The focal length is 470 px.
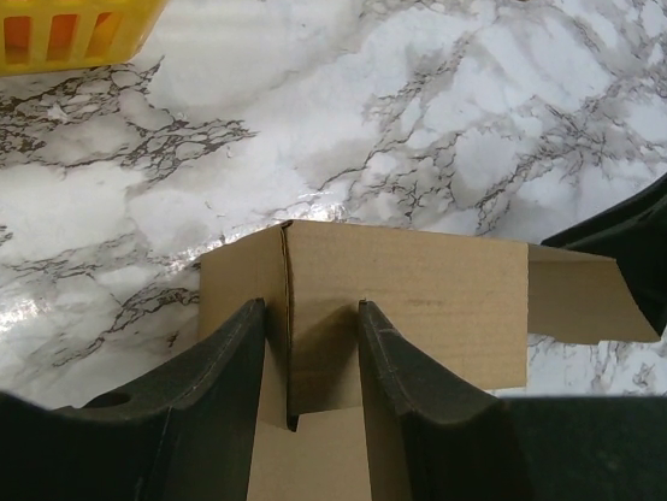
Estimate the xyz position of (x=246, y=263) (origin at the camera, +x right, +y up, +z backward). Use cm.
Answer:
(-3.1, -0.5, -16.9)

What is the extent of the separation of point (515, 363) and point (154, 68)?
214 millimetres

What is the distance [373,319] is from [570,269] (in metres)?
0.165

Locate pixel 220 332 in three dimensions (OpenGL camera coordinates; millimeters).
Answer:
(-27, -20, -113)

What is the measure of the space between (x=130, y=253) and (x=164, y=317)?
0.033 metres

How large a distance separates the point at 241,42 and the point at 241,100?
3.4 cm

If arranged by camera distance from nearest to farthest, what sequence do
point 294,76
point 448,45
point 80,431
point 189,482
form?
1. point 80,431
2. point 189,482
3. point 294,76
4. point 448,45

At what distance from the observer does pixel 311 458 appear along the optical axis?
0.243 metres

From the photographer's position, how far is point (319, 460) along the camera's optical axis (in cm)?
24.5

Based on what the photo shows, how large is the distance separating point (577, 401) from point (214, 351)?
0.263ft

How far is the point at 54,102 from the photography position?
0.680ft

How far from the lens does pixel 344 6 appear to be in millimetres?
295

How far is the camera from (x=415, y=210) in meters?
0.298

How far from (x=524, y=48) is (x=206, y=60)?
0.264m

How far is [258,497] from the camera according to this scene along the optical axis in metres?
0.226

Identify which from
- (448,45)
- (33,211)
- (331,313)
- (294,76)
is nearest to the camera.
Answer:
(331,313)

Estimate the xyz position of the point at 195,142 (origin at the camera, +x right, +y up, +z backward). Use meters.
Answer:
(-0.069, 0.054, -0.236)

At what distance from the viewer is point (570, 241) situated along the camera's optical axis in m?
0.302

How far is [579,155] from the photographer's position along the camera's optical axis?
39.2 centimetres

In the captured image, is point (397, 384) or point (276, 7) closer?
point (397, 384)

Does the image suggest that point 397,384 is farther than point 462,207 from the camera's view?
No

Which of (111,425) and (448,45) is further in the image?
(448,45)

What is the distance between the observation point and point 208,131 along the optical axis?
240mm
